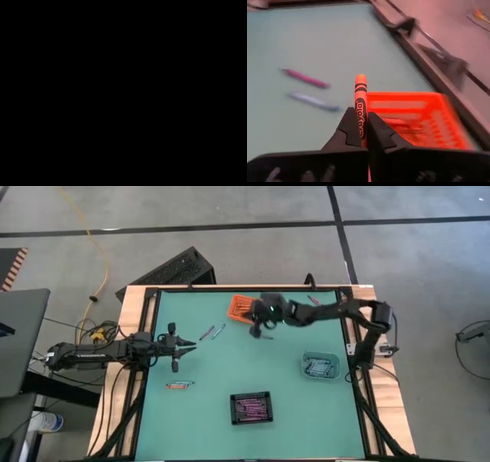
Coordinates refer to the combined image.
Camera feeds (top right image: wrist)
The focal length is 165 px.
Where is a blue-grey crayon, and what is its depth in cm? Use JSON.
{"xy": [314, 101], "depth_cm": 26.0}
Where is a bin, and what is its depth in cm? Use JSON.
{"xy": [421, 119], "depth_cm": 23.1}
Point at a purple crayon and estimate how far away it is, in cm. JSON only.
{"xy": [305, 78], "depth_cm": 28.5}
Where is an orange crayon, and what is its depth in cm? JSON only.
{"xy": [360, 93], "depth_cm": 10.9}
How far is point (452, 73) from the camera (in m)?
0.309
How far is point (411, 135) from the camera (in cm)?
22.7
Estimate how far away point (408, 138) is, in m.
0.224
